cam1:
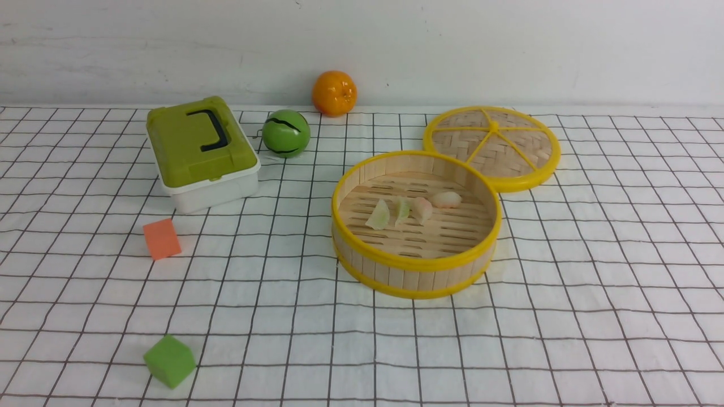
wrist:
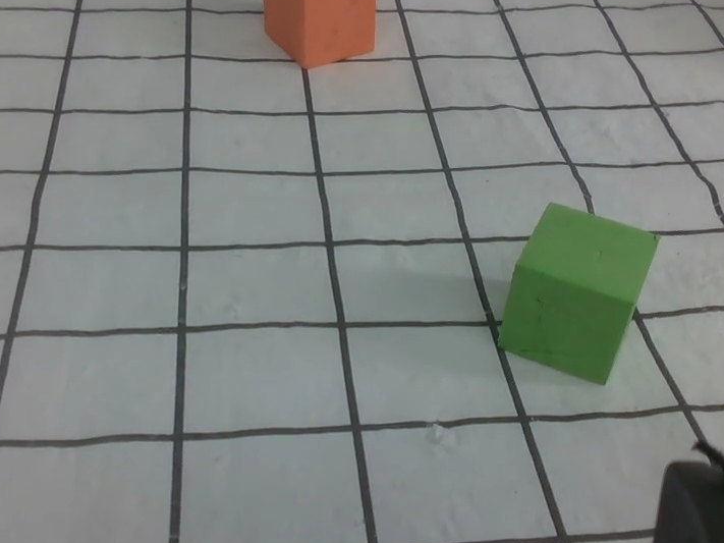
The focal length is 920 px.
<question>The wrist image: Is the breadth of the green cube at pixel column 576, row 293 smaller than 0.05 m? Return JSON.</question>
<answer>{"answer": true}</answer>
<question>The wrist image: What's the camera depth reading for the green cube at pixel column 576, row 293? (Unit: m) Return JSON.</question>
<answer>{"answer_m": 0.259}</answer>
